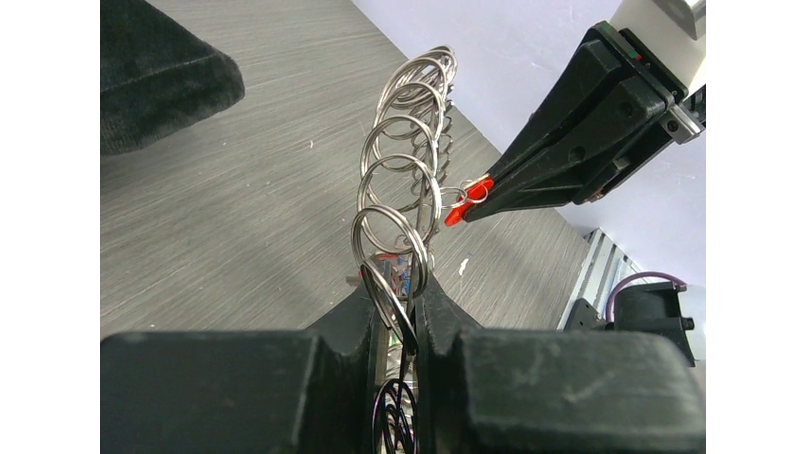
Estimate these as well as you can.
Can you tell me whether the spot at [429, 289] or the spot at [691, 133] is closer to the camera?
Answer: The spot at [429, 289]
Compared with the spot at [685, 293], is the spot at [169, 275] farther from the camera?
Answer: No
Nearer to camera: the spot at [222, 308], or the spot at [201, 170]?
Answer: The spot at [222, 308]
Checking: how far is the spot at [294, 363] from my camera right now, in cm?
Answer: Approximately 3.3 cm
